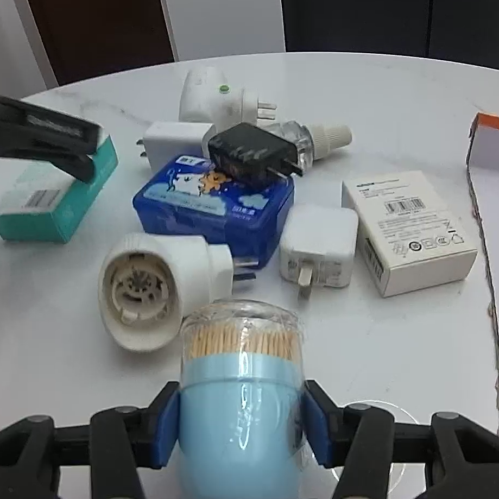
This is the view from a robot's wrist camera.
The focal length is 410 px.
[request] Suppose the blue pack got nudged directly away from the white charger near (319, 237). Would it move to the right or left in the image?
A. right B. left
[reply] B.
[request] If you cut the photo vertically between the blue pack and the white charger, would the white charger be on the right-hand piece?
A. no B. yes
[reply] B.
